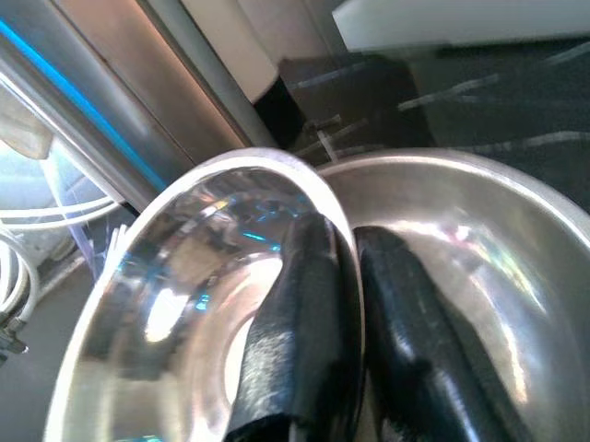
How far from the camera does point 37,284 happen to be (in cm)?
33.6

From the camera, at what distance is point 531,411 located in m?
0.100

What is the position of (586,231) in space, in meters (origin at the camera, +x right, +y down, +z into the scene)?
(0.074, 0.004, 0.094)

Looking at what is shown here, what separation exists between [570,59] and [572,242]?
6.85 inches

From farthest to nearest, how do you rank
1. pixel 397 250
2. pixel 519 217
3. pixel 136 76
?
1. pixel 136 76
2. pixel 519 217
3. pixel 397 250

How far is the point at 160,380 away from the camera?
152 millimetres

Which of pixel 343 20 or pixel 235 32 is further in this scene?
pixel 343 20

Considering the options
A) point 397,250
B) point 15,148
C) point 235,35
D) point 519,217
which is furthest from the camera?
point 235,35

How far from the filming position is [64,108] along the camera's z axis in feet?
0.712

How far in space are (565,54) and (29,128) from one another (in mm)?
382

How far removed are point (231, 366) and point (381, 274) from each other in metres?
0.103

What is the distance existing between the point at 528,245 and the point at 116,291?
6.17 inches

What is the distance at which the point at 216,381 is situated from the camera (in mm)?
150

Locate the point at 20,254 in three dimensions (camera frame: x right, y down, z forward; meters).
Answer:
(-0.246, 0.036, 0.325)

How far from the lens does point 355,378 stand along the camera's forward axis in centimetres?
6.2

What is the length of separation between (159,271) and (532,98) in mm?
219

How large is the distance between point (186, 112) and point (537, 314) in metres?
0.216

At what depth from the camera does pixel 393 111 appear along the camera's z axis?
0.278m

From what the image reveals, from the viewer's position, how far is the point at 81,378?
145mm

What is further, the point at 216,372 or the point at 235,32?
the point at 235,32

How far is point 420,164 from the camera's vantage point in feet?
0.457

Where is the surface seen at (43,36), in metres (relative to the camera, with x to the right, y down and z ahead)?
(-0.135, -0.095, 0.195)
